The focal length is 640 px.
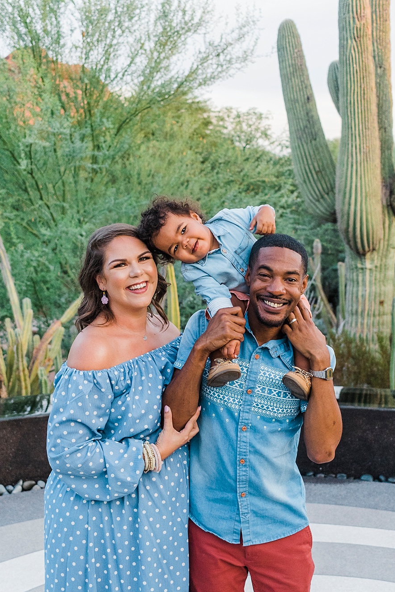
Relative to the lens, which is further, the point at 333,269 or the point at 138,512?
the point at 333,269

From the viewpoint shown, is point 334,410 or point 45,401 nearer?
point 334,410

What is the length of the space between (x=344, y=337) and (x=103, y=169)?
5876 mm

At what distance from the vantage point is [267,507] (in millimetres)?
1834

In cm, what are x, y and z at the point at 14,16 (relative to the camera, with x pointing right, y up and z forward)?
(-301, 457, 1071)

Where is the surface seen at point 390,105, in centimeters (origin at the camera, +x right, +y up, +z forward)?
(262, 258, 881)

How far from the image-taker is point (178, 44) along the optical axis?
1152 centimetres

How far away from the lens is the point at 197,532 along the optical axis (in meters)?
1.93

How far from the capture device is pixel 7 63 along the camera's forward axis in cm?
1096

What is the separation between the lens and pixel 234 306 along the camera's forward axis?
200 centimetres

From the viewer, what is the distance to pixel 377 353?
7.65m

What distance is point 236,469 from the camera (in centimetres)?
185

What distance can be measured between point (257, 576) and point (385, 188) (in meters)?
7.41

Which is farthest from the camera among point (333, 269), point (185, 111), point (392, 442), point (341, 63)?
point (333, 269)

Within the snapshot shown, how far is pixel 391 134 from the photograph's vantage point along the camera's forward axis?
8749mm

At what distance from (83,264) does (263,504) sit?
3.05ft

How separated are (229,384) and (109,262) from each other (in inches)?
20.7

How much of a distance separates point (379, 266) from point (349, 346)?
193cm

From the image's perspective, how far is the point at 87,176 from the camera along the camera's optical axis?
37.9ft

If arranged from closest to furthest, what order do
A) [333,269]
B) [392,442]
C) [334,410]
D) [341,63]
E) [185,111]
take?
[334,410], [392,442], [341,63], [185,111], [333,269]

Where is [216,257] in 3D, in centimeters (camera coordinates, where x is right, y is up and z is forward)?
(7, 14, 228)

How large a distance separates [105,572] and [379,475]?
317 centimetres

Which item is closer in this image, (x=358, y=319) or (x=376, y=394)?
(x=376, y=394)
